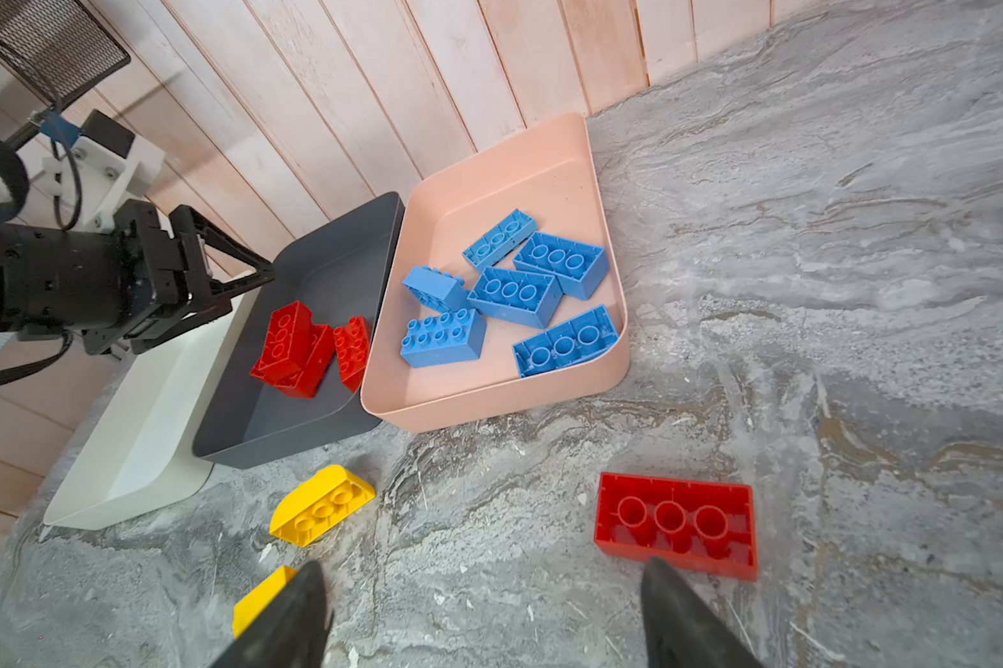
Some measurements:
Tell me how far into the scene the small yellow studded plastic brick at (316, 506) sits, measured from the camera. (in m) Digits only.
0.287
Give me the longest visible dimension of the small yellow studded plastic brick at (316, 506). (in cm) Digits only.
6.9
